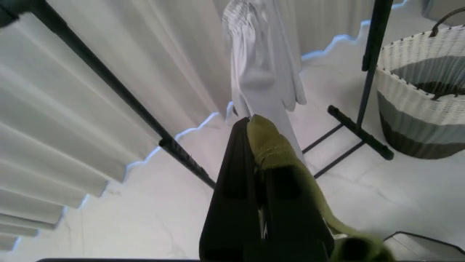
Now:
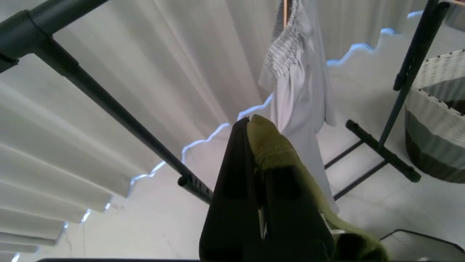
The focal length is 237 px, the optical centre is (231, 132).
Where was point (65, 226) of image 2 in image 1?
[64, 211]
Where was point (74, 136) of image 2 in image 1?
[71, 121]
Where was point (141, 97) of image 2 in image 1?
[134, 84]
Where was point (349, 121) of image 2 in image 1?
[330, 106]
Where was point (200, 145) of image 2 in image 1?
[191, 133]
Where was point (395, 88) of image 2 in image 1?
[363, 69]
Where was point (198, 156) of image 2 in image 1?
[190, 143]
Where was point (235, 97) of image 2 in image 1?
[223, 86]
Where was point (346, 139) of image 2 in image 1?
[328, 123]
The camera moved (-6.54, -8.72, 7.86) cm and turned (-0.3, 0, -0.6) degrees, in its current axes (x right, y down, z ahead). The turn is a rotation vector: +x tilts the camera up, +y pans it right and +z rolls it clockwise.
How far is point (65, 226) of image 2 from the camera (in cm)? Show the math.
Match in image 1: (64, 211)
Lens distortion: small
With the camera's turn undone = (64, 211) rotated by (0.3, 0, 0.6) degrees = (63, 208)
Parallax in y = 208 − 226 = -18 px
Pixels from centre = 208 − 132 = 76 px
Depth = (focal length × move down − pixels from centre × move ahead) / parallax = (237 × (-8.72) − 76 × 7.86) / (-18) = (-2066.64 − 597.36) / (-18) = -2664 / (-18) = 148.0 cm
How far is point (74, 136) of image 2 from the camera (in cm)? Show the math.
Match in image 1: (71, 121)
Lens distortion: small
With the camera's turn undone = (71, 121) rotated by (0.3, 0, 0.6) degrees = (71, 118)
Parallax in y = 118 − 136 = -18 px
Pixels from centre = 118 − 132 = -14 px
Depth = (focal length × move down − pixels from centre × move ahead) / parallax = (237 × (-8.72) − (-14) × 7.86) / (-18) = (-2066.64 − (-110.04)) / (-18) = -1956.6 / (-18) = 108.7 cm
